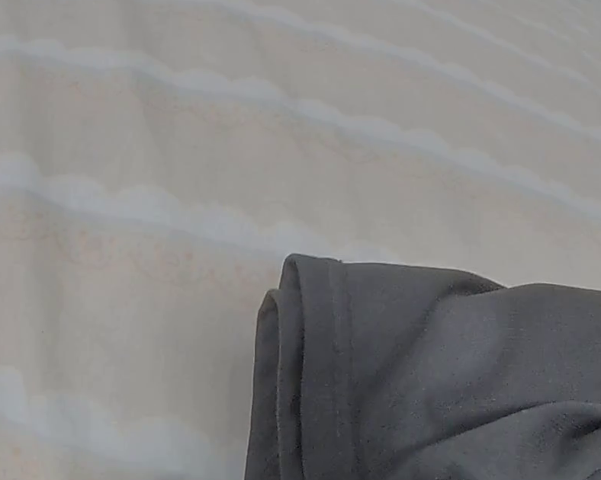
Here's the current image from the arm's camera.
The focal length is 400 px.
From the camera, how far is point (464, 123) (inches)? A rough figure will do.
8 inches or so.

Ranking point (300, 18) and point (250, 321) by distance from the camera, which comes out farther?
Farther: point (300, 18)

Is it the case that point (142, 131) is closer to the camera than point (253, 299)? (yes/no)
no

